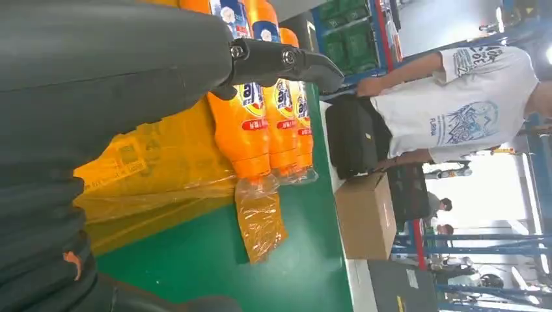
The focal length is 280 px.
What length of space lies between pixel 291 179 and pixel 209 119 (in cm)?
17.4

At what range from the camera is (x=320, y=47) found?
104.54 inches

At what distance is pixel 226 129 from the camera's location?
0.37 meters

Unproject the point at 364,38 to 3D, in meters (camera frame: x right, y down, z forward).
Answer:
(0.760, -1.080, 2.494)

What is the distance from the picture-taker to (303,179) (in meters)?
0.51

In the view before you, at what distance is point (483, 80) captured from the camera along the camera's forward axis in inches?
39.30

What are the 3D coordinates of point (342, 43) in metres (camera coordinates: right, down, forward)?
(0.577, -1.065, 2.573)

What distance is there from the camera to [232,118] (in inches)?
14.39

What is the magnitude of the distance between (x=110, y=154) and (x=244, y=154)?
159 millimetres

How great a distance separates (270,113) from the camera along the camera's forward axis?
17.69 inches

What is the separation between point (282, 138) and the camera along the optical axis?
458 mm

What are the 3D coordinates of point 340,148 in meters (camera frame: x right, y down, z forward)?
(0.188, -0.028, 0.861)

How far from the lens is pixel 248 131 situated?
0.37 metres

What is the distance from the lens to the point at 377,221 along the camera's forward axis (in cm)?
79.0
